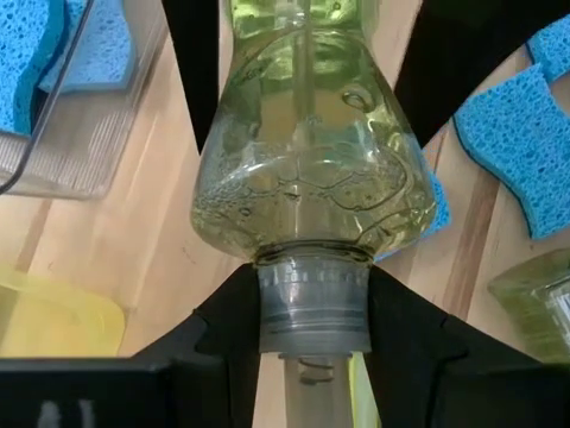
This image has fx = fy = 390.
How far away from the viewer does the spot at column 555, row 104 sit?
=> approx. 10.4 in
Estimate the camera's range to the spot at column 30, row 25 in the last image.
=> approx. 11.0 in
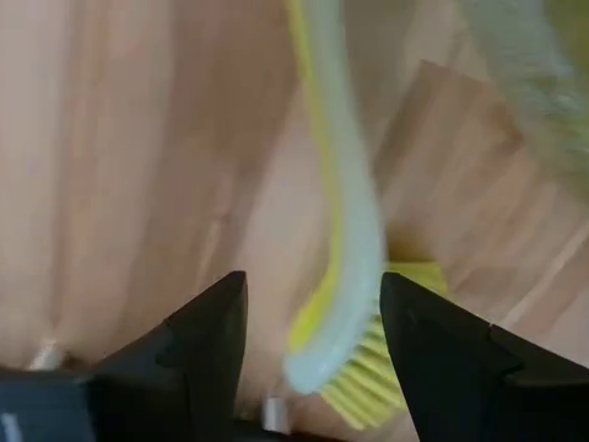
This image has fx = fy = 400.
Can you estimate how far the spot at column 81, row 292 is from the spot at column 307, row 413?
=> approx. 4.9 in
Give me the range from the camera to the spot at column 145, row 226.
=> approx. 6.0 in
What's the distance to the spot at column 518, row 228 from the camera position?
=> approx. 6.3 in
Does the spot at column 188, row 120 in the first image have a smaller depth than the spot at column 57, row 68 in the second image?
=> no
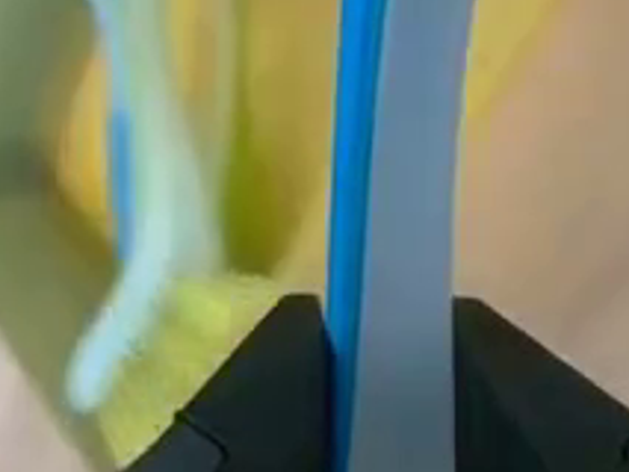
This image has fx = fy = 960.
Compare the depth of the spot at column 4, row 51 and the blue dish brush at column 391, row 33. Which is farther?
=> the spot at column 4, row 51
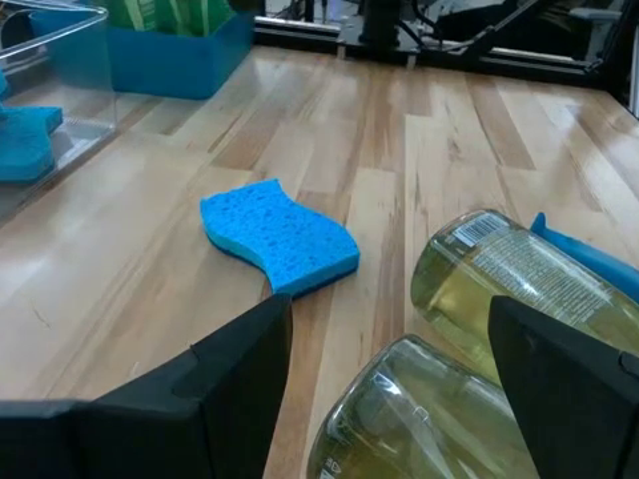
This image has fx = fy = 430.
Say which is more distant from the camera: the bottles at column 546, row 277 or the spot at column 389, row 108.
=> the spot at column 389, row 108
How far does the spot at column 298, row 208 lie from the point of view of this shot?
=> approx. 12.4 in
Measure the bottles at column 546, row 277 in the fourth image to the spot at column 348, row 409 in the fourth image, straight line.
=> approx. 4.6 in
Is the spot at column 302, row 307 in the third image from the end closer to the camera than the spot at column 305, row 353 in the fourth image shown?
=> yes
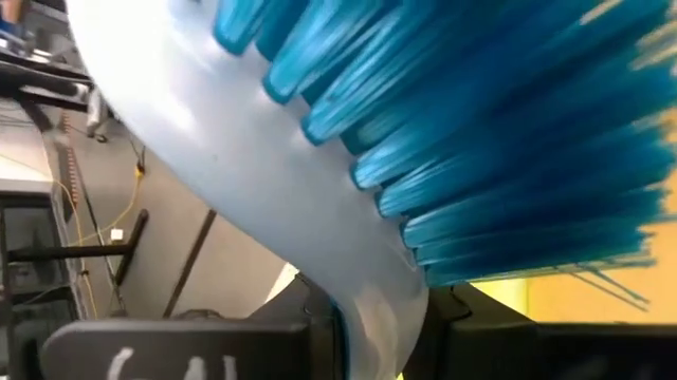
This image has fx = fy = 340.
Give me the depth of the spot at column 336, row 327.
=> approx. 2.3 in
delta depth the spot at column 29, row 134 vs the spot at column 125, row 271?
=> approx. 40.9 in
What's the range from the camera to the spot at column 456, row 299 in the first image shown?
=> approx. 10.4 in
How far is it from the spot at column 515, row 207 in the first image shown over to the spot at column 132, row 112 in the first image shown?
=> approx. 11.6 in
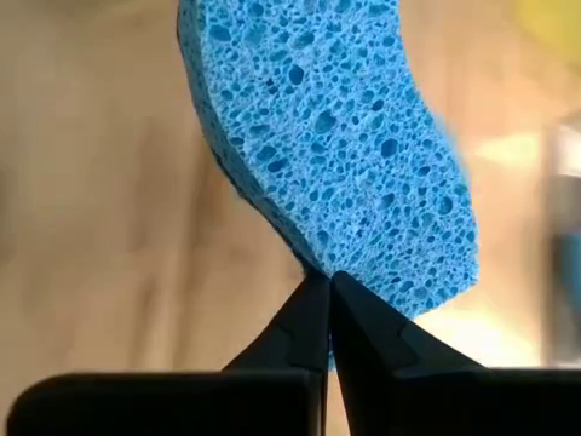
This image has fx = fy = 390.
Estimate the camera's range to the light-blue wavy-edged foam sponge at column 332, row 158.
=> approx. 4.0 in
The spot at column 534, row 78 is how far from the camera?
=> approx. 11.8 in
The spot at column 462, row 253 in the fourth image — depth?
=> approx. 8.4 in
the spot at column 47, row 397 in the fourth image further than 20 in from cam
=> no
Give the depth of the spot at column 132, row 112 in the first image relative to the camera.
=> approx. 11.8 in
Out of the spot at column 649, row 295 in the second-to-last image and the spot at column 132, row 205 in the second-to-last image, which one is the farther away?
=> the spot at column 132, row 205 in the second-to-last image
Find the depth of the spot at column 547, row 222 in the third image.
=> approx. 11.1 in
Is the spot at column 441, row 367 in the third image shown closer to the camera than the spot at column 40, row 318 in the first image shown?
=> yes
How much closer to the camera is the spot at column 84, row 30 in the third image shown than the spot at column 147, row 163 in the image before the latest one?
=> 85.1 in
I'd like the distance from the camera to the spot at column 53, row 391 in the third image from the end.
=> approx. 8.5 in
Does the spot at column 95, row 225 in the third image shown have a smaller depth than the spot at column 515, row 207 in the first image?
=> no
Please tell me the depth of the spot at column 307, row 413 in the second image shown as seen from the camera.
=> approx. 7.9 in
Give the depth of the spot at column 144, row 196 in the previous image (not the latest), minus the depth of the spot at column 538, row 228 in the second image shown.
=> 94.2 in
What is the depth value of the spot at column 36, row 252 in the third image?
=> approx. 15.8 in
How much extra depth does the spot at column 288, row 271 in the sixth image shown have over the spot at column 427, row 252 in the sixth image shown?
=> approx. 2.1 in
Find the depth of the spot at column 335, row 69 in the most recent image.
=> approx. 3.9 in
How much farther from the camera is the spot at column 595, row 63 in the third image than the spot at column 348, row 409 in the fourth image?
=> 4.8 in
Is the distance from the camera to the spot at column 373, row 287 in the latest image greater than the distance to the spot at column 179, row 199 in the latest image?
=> no
